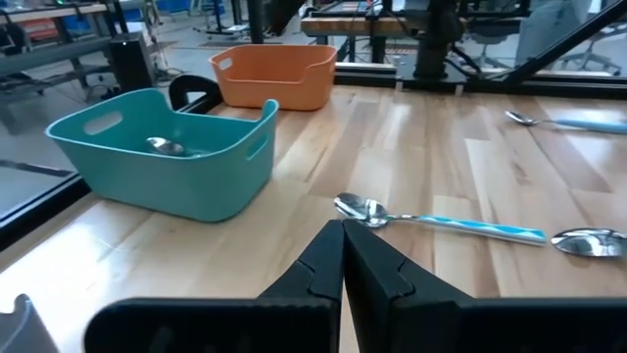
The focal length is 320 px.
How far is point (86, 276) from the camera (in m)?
0.250
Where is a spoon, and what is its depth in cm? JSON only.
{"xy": [364, 210], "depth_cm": 29.4}
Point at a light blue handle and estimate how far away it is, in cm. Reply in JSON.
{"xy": [527, 235], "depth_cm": 26.1}
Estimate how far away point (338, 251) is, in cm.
7.9
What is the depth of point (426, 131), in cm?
45.2
